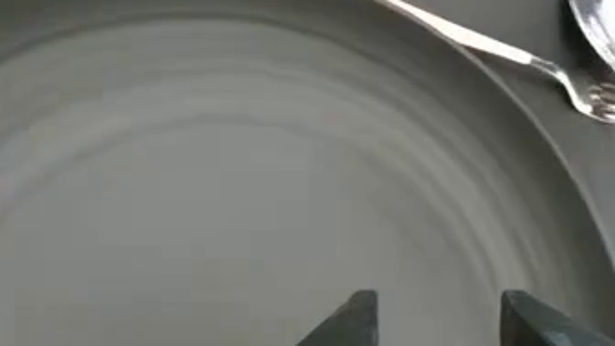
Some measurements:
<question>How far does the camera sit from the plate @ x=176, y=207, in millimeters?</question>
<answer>192 millimeters</answer>
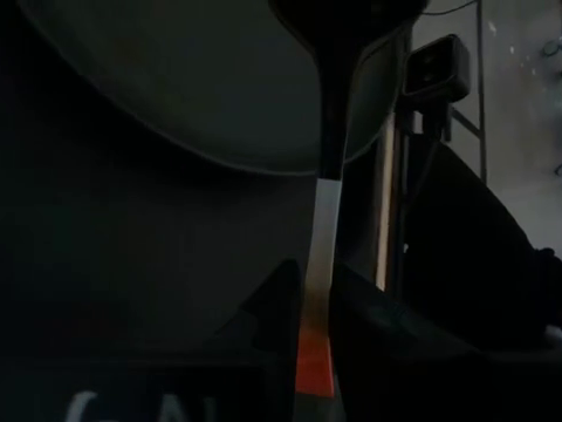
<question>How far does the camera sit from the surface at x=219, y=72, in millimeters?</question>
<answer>210 millimeters</answer>
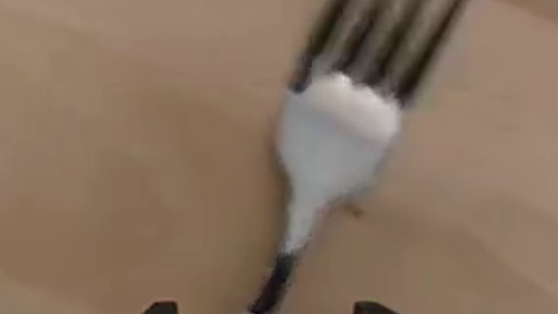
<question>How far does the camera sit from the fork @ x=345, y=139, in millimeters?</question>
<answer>119 millimeters</answer>
